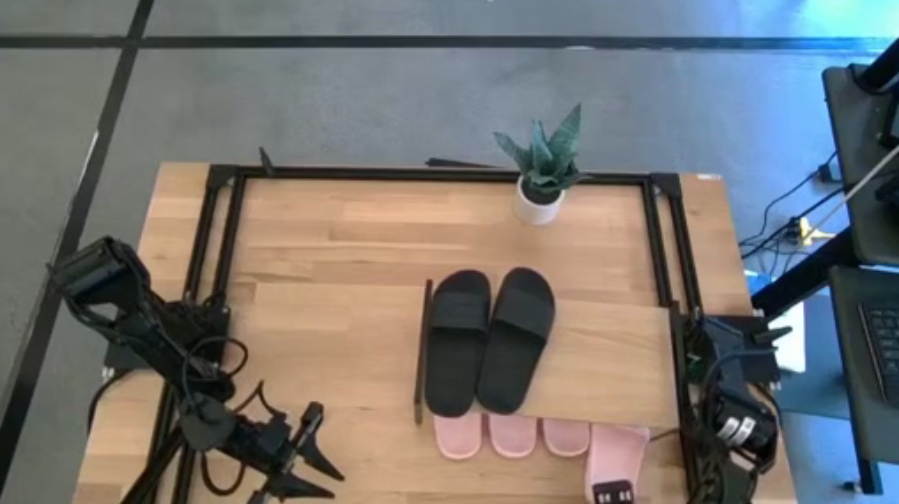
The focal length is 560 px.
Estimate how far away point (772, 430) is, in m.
0.68
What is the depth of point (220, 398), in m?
0.80
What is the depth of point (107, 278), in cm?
67.8
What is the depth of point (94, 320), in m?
0.68
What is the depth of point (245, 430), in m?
0.80
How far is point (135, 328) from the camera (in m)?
0.69
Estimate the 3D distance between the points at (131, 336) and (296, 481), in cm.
29.0
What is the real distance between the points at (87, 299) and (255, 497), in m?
0.33
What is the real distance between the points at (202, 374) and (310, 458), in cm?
19.6
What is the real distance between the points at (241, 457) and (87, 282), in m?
0.31
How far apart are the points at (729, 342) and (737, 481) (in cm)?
31.4
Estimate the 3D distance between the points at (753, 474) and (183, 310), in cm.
82.9
